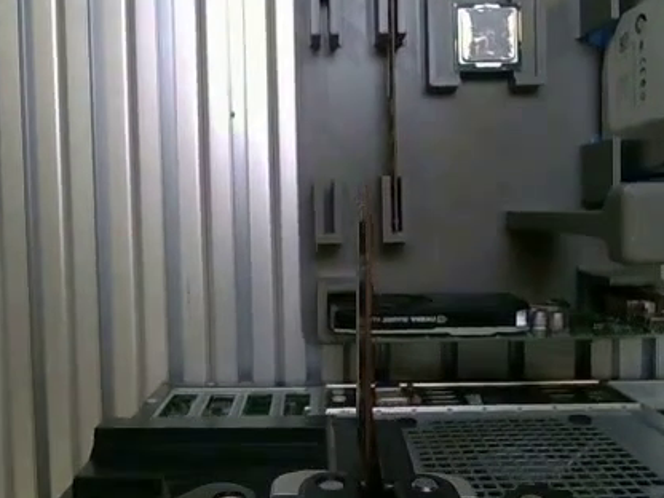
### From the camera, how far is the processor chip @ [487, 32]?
340 millimetres

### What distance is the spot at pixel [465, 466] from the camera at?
246 millimetres

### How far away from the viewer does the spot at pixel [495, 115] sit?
354 millimetres

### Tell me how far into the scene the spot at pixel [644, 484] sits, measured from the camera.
229 millimetres

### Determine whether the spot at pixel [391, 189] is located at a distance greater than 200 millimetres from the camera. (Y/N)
Y

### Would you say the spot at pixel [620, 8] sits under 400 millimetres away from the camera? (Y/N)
Y

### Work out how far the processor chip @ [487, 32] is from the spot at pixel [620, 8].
69 millimetres

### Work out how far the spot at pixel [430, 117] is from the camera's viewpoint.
353 millimetres

